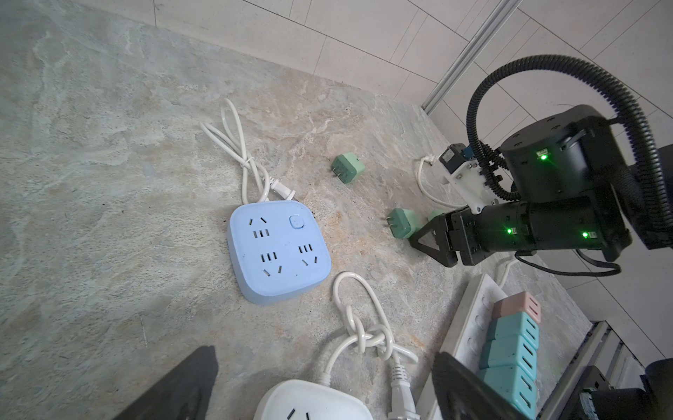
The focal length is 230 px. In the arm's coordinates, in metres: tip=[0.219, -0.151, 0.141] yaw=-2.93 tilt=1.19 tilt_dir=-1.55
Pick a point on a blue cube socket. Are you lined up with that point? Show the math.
Blue cube socket: pixel (517, 324)
Going straight down, the gripper lands at: (251, 395)
Error right in the picture ≈ 0.287 m
Error up in the picture ≈ 0.065 m
Picture right, in the arm's axes = (cos(yaw), sin(yaw)) = (cos(-2.93), sin(-2.93)) = (-0.978, -0.210)
Picture up, in the arm's axes = (-sin(yaw), cos(yaw)) = (0.210, -0.978)
Move = error right · picture right + error up · picture up = 0.287 · (-0.978, -0.210) + 0.065 · (0.210, -0.978) = (-0.267, -0.124) m
Target = tip + move = (0.219, -0.151) + (-0.267, -0.124) = (-0.048, -0.275) m
Length of the move = √((-0.267)² + (-0.124)²) = 0.294 m
Lined up (within 0.02 m)? 0.294 ≥ 0.02, so no
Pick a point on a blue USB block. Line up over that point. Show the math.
Blue USB block: pixel (281, 261)
Going straight down, the gripper lands at: (251, 395)
Error right in the picture ≈ 0.004 m
Error up in the picture ≈ 0.099 m
Picture right, in the arm's axes = (cos(yaw), sin(yaw)) = (cos(-2.93), sin(-2.93)) = (-0.978, -0.210)
Picture up, in the arm's axes = (-sin(yaw), cos(yaw)) = (0.210, -0.978)
Move = error right · picture right + error up · picture up = 0.004 · (-0.978, -0.210) + 0.099 · (0.210, -0.978) = (0.017, -0.098) m
Target = tip + move = (0.219, -0.151) + (0.017, -0.098) = (0.236, -0.249) m
Length of the move = √(0.017² + (-0.098)²) = 0.099 m
Lined up already (within 0.02 m)? 0.099 ≥ 0.02, so no
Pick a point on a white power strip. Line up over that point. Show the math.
White power strip: pixel (466, 336)
Going straight down, the gripper lands at: (251, 395)
Error right in the picture ≈ 0.245 m
Error up in the picture ≈ 0.059 m
Picture right, in the arm's axes = (cos(yaw), sin(yaw)) = (cos(-2.93), sin(-2.93)) = (-0.978, -0.210)
Picture up, in the arm's axes = (-sin(yaw), cos(yaw)) = (0.210, -0.978)
Move = error right · picture right + error up · picture up = 0.245 · (-0.978, -0.210) + 0.059 · (0.210, -0.978) = (-0.227, -0.109) m
Target = tip + move = (0.219, -0.151) + (-0.227, -0.109) = (-0.008, -0.260) m
Length of the move = √((-0.227)² + (-0.109)²) = 0.252 m
Lined up already (within 0.02 m)? 0.252 ≥ 0.02, so no
